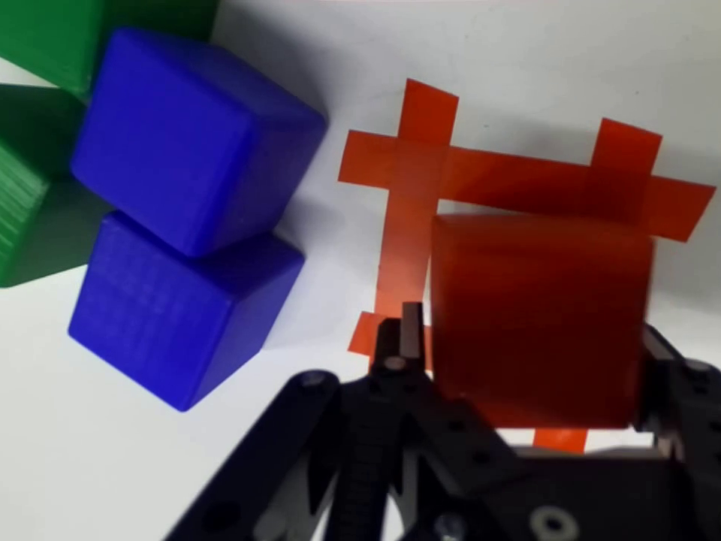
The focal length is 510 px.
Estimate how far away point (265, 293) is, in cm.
17.1
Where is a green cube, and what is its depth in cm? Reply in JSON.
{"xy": [18, 213], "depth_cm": 16.2}
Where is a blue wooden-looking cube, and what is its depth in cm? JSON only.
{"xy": [198, 141], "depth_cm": 13.9}
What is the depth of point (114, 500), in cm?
26.2
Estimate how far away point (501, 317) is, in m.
0.121
